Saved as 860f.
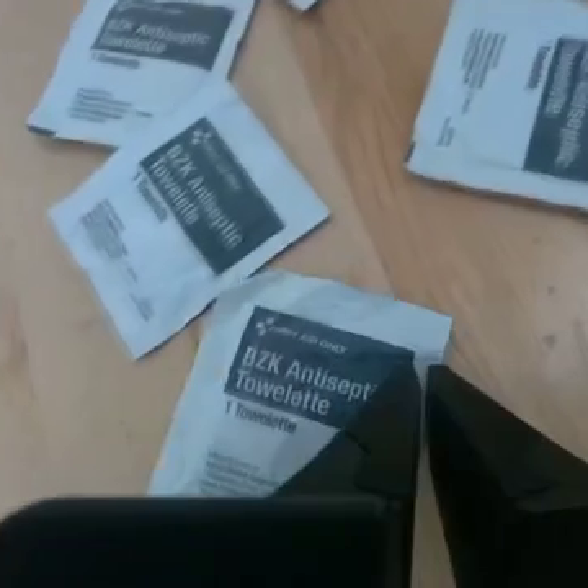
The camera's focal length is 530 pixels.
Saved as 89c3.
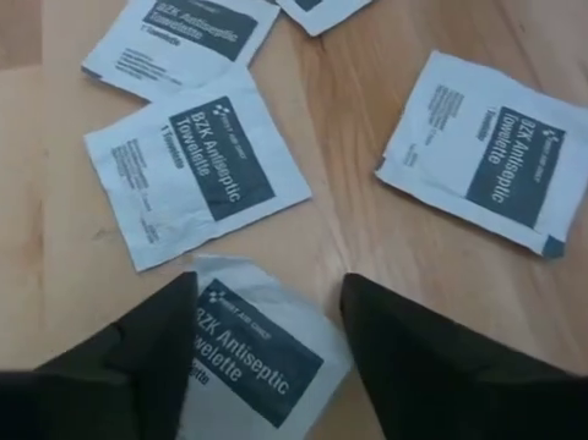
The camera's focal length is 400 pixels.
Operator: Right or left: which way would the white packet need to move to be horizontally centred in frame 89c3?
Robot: left
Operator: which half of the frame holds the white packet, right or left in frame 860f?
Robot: left
